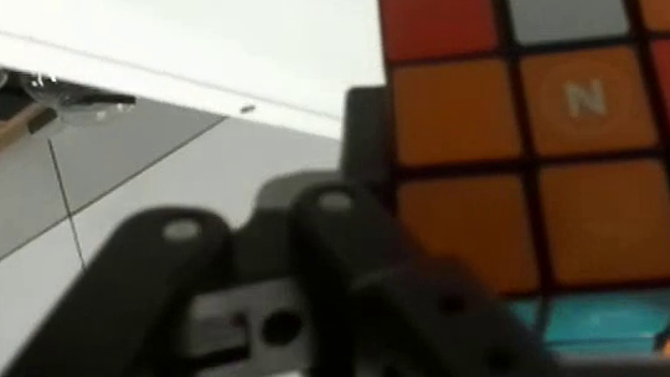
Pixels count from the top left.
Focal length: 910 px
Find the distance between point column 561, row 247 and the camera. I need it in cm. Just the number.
13
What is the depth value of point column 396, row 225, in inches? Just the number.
5
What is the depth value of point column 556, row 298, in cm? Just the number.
13
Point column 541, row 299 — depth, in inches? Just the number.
5
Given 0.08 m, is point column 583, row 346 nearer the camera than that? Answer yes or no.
no
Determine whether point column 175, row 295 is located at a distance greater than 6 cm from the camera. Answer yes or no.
yes
